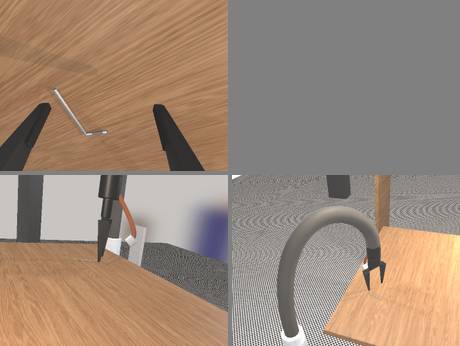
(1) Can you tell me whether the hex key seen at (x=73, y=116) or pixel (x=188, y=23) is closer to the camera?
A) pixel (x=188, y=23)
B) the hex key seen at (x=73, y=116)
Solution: A
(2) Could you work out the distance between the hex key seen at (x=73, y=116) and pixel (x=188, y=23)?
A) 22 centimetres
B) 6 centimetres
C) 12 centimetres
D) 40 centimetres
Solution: C
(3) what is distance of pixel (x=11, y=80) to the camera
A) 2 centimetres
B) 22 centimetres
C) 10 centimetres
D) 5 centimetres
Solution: C
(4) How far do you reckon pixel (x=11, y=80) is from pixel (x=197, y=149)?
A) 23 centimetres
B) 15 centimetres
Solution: A
